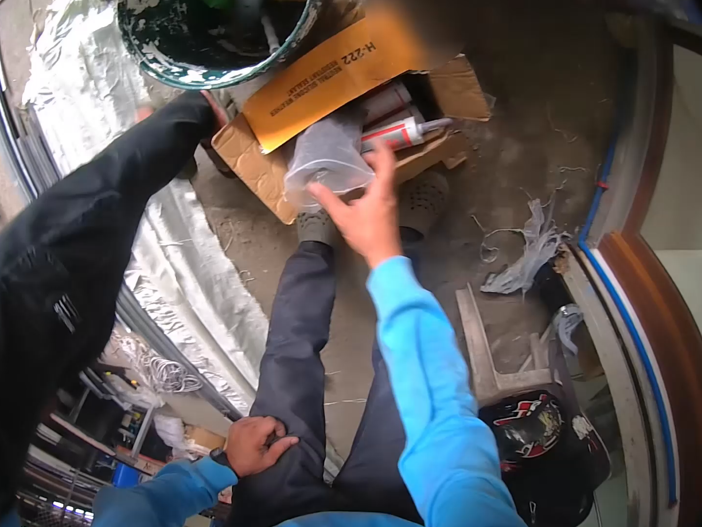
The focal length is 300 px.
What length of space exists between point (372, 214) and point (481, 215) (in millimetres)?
553

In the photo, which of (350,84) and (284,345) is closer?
(350,84)

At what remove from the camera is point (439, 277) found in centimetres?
96.4

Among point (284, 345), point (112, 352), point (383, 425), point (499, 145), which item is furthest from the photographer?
point (112, 352)

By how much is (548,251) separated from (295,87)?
0.840 m

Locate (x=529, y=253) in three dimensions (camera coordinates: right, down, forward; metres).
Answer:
(0.573, -0.030, 0.838)

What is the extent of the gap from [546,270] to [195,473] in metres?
0.983

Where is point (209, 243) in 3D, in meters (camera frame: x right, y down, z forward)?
(-0.476, -0.067, 0.934)

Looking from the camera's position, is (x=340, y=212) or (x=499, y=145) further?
(x=499, y=145)

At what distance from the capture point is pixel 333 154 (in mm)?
378

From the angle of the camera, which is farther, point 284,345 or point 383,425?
point 284,345

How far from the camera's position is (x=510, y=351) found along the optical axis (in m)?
1.206

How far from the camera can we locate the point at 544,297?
77.7 centimetres

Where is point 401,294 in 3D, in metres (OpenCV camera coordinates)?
(0.060, 0.037, 0.356)

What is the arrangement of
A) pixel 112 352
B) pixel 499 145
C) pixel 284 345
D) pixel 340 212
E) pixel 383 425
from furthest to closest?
pixel 112 352, pixel 499 145, pixel 284 345, pixel 383 425, pixel 340 212

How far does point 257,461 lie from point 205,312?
807mm

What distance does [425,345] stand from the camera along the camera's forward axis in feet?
1.124

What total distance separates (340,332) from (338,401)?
537mm

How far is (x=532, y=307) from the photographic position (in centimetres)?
110.1

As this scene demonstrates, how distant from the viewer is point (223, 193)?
0.810 m

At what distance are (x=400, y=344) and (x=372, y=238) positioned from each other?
13.3 cm

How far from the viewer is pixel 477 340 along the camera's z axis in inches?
33.06

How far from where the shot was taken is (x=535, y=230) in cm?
78.2
